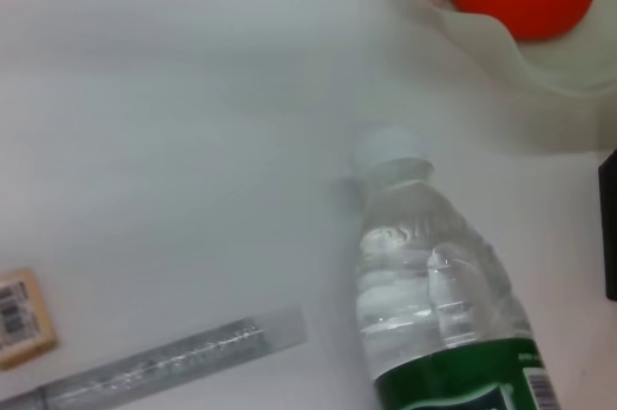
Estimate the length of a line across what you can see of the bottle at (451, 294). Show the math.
Actual size ≈ 5.7 cm
Edge pixels: (357, 326), (507, 276)
Size in pixels = √((507 - 357)² + (326 - 276)²) = 158 px
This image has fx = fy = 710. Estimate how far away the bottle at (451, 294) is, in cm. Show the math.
Depth = focal length × actual size / size in pixels = 710 × 5.7 / 158 = 25.6 cm
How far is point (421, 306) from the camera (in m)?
0.246
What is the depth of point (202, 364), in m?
0.271
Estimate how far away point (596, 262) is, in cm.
32.6
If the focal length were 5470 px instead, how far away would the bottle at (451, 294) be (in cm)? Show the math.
Depth = focal length × actual size / size in pixels = 5470 × 5.7 / 158 = 197.3 cm
